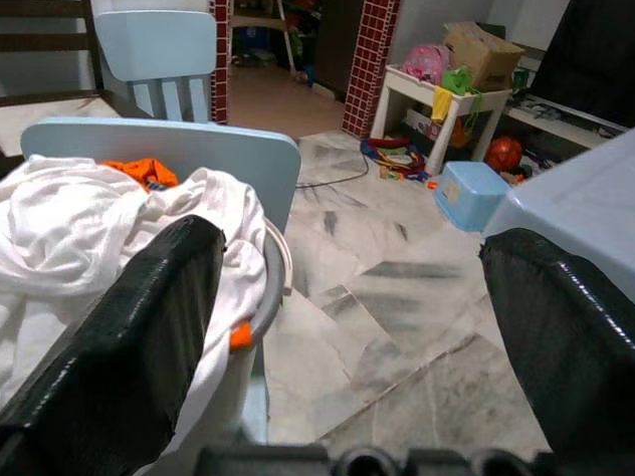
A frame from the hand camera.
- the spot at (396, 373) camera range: 103.9cm
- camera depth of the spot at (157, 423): 7.0cm
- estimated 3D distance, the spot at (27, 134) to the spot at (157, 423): 59.4cm
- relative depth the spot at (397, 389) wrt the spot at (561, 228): 73.3cm
